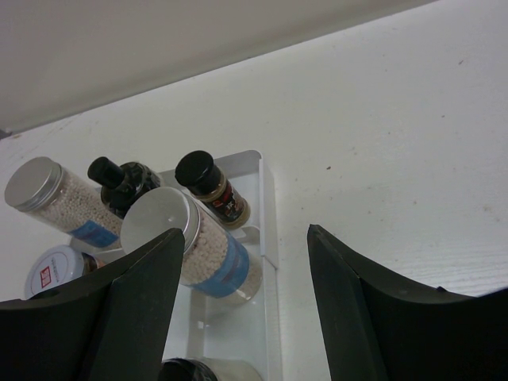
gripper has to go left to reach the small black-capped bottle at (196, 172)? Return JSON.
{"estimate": true}
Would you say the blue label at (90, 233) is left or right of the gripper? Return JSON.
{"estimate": "left"}
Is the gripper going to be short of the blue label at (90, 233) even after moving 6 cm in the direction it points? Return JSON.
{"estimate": true}
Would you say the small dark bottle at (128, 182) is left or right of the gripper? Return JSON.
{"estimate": "left"}
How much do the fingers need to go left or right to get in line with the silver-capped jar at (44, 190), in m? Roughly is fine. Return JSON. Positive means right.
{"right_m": -0.19}
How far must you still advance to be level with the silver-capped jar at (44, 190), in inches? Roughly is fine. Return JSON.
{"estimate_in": 4}
